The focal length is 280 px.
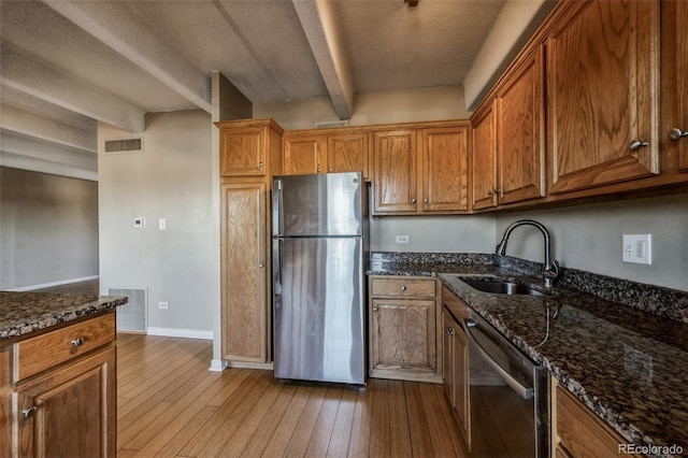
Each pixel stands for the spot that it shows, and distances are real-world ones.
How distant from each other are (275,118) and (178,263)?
2.05 metres

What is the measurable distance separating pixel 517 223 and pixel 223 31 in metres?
2.47

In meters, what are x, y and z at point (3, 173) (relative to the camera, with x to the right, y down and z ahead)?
(-6.44, -1.05, 5.22)

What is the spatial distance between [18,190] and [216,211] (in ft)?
19.7

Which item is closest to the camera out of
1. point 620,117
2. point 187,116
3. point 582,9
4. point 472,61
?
point 620,117

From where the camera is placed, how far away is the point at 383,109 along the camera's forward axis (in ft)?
9.59

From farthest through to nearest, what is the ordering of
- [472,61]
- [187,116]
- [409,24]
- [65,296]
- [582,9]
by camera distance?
[187,116] → [472,61] → [409,24] → [65,296] → [582,9]

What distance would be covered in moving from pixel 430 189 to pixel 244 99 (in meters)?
2.20

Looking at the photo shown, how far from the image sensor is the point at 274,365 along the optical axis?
2.27 m

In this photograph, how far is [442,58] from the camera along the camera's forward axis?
94.1 inches

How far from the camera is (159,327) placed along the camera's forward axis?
3301 mm

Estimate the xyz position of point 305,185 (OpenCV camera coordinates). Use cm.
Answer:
(-31, -35, 222)

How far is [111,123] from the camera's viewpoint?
302cm

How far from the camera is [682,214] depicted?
1.01 metres

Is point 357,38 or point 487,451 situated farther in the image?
point 357,38

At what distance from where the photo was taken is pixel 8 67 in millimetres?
2221

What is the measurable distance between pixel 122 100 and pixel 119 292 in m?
2.27

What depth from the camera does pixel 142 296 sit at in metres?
3.35

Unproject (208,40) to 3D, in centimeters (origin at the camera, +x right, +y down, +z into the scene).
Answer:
(-106, -147, 214)

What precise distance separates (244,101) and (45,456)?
2987mm

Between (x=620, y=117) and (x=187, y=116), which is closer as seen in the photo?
(x=620, y=117)

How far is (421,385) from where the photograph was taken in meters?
2.18

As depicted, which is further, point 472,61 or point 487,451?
point 472,61
